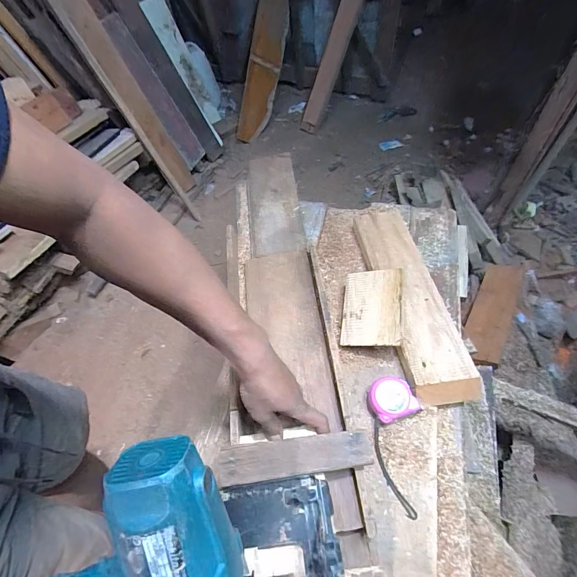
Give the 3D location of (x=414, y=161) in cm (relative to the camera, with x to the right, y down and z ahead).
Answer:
(67.1, -67.6, 181.9)

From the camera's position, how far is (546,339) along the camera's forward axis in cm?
120.1

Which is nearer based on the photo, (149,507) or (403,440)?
(149,507)

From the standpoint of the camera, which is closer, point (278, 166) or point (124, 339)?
point (278, 166)

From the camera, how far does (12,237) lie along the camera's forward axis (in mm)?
1174

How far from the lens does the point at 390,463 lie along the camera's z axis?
0.508m

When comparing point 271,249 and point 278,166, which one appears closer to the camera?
point 271,249

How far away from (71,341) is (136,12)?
4.696 feet

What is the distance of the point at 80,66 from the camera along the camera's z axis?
4.622 ft

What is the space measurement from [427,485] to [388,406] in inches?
4.55

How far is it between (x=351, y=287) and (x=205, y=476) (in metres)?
0.449

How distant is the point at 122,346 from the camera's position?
53.70 inches

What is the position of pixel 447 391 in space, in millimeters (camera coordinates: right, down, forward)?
(258, 166, 553)

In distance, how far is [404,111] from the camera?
2.231 metres

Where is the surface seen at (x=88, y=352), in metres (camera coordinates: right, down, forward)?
(-0.796, 0.253, 1.360)

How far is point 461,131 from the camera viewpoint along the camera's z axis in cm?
219.5

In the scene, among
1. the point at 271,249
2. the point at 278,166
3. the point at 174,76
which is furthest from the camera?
the point at 174,76

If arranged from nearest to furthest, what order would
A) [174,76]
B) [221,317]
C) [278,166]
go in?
[221,317] → [278,166] → [174,76]

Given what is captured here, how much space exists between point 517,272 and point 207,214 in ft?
4.591

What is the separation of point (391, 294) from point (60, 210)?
509 millimetres

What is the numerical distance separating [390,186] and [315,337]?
136.9 cm

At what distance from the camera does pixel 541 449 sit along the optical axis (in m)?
0.874

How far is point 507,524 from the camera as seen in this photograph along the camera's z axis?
76.5 cm
